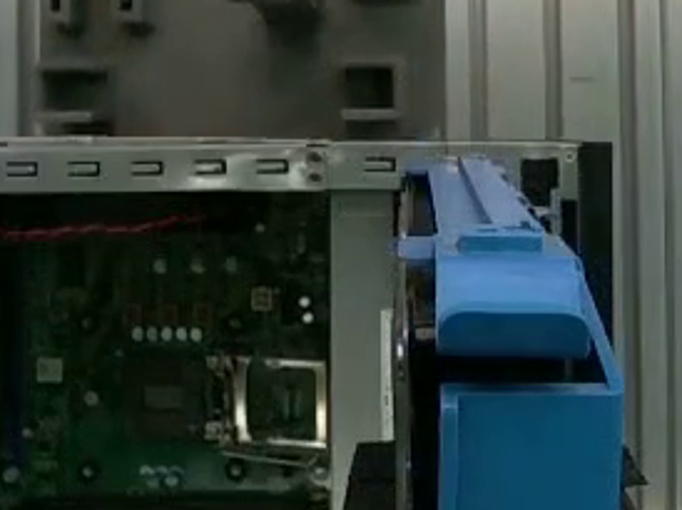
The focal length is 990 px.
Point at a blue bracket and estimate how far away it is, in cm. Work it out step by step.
Pixel: (528, 451)
Edge pixels: (439, 397), (620, 378)
Size in pixels = sqrt((620 - 439)^2 + (397 - 378)^2) = 182 px
True size: about 2.1 cm
Depth = focal length * true size / size in pixels = 990 * 2.1 / 182 = 11.4 cm
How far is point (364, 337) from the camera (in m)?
0.363
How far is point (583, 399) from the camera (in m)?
0.111
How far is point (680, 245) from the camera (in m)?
0.527
